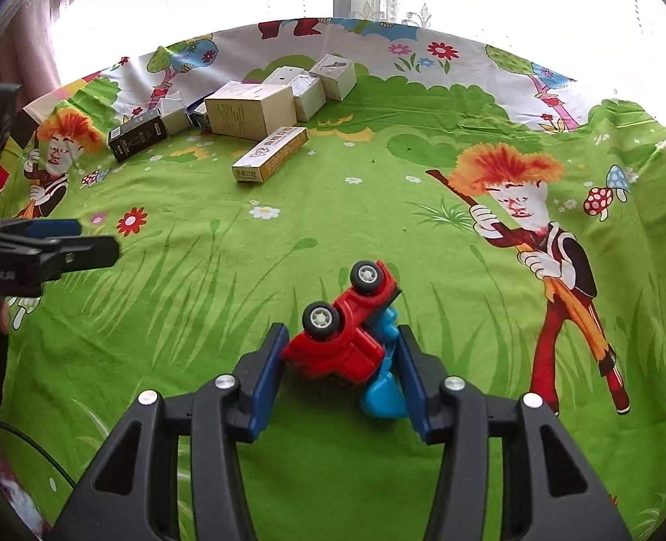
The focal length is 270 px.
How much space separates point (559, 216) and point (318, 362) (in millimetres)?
234

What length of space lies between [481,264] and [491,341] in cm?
5.3

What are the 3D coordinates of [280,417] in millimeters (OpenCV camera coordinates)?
(-23, 63, 104)

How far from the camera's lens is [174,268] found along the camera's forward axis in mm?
154

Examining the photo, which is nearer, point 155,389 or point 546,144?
point 155,389

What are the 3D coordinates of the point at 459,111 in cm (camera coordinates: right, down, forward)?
(14.5, -18.3, 25.2)

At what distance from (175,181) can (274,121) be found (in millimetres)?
116

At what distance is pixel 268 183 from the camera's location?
20.6 centimetres

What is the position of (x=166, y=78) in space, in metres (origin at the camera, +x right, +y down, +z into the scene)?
(-0.294, -0.327, 0.319)

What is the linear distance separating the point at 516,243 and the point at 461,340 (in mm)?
96

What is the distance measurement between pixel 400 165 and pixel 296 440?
219 millimetres

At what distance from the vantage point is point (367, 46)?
11.14 inches

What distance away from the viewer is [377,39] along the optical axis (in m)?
0.280

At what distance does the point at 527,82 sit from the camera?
0.790 feet

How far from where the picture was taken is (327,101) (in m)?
0.293

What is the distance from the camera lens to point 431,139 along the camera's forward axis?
244mm

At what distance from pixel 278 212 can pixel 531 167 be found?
0.242m

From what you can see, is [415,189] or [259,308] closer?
[259,308]

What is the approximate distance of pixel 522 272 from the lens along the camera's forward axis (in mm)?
149

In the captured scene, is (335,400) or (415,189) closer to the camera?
(335,400)

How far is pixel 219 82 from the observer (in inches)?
12.28

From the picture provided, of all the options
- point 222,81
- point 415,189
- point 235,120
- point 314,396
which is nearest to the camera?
point 314,396

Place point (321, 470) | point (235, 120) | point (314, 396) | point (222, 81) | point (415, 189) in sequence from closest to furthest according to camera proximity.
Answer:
1. point (321, 470)
2. point (314, 396)
3. point (415, 189)
4. point (235, 120)
5. point (222, 81)
